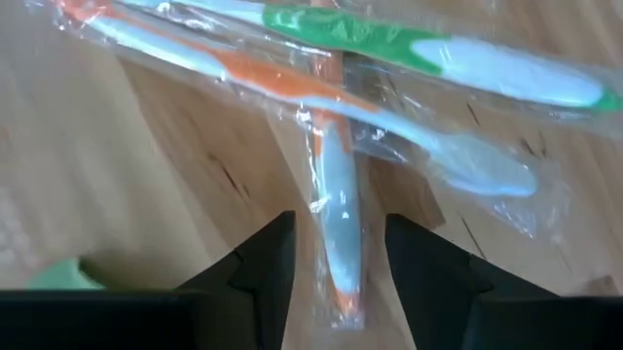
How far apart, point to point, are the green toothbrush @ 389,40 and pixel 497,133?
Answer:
2 inches
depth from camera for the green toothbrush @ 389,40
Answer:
4 inches
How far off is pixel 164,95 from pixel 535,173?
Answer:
5 inches
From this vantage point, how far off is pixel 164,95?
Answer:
5 inches
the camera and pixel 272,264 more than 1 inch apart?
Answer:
yes
